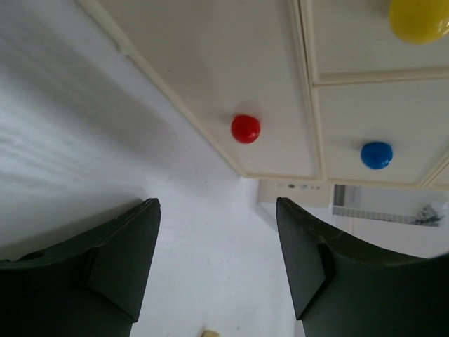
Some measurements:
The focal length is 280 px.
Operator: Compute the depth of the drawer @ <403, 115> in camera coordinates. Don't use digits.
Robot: five inches
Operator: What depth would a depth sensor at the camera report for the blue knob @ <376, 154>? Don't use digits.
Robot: seven inches
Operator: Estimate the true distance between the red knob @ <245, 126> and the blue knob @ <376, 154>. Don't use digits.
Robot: three inches
